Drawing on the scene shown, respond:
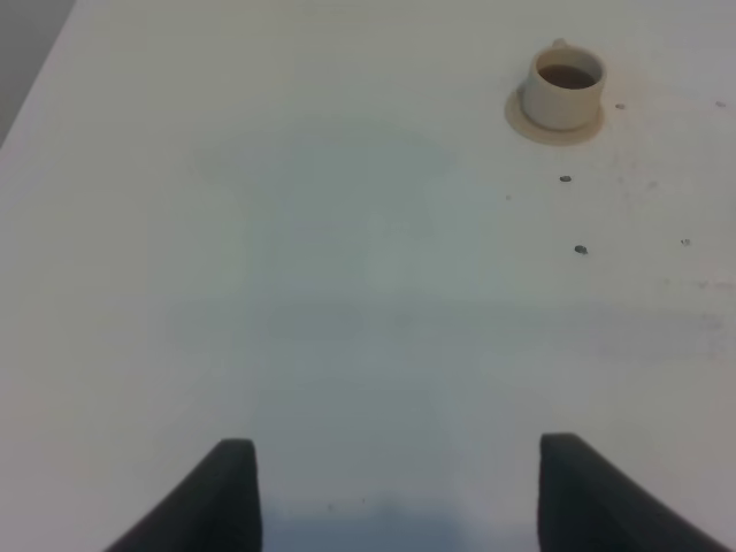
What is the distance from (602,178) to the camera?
456 mm

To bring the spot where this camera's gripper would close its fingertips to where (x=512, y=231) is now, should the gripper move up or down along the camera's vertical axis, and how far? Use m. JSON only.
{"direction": "up", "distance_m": 0.060}

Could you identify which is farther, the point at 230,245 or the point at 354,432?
the point at 230,245

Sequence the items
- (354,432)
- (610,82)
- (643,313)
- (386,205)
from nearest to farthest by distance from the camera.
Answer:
1. (354,432)
2. (643,313)
3. (386,205)
4. (610,82)

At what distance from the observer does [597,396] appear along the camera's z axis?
361mm

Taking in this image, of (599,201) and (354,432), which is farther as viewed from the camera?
(599,201)

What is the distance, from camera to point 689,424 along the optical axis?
35.2 centimetres

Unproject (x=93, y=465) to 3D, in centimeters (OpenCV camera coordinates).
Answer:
(-13.5, 8.9, 33.8)

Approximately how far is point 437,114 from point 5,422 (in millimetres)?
328

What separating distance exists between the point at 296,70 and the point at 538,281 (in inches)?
9.69

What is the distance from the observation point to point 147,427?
1.148 feet

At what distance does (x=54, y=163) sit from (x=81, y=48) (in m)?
0.118

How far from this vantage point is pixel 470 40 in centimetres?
54.5

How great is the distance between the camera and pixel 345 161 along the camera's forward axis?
0.463 metres

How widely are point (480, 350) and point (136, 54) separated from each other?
0.345 m

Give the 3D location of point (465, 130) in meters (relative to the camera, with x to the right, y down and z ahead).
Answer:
(0.063, -0.104, 0.483)

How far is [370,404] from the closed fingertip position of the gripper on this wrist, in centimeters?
23.7

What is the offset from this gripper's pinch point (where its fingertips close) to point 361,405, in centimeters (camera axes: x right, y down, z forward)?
(-1.0, 3.4, 23.4)

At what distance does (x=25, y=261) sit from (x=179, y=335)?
10.9cm

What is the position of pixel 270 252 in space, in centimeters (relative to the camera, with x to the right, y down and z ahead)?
(-6.2, -1.7, 41.6)

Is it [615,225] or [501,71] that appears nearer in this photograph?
[615,225]

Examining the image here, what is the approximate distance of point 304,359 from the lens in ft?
1.224

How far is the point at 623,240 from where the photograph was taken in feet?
1.390

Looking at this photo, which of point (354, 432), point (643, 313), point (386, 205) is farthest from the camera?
point (386, 205)

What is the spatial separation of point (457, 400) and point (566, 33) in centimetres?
33.6

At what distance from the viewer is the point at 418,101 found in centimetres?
50.0

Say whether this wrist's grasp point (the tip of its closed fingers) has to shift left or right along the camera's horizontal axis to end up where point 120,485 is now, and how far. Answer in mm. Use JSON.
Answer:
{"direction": "left", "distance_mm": 123}
